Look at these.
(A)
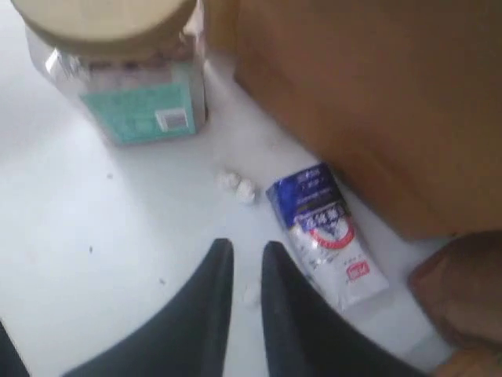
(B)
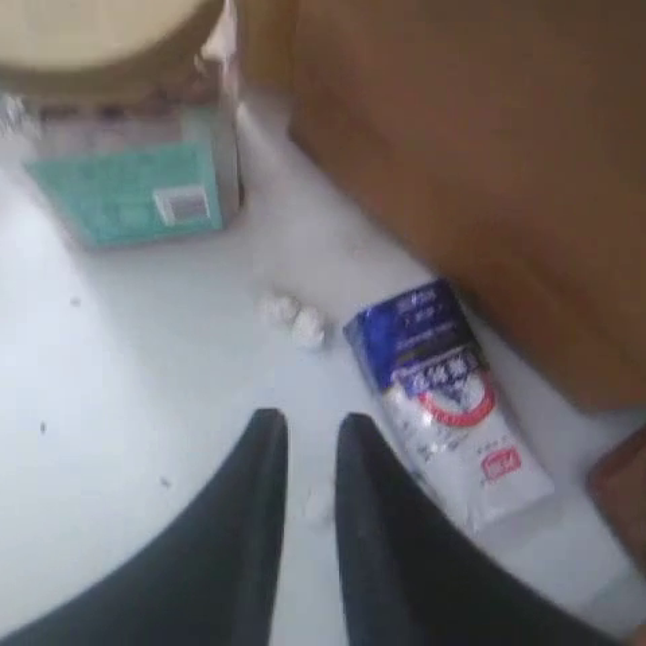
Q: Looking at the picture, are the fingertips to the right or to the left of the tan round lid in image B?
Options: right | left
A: right
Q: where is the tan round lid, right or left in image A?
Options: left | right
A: left
